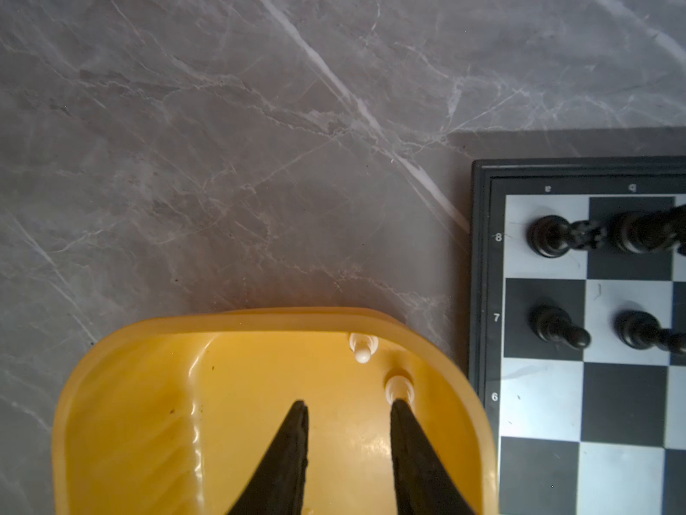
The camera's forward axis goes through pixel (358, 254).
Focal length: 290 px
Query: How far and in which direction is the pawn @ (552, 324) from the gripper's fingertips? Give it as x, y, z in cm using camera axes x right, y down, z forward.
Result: (8.8, -2.2, 3.0)
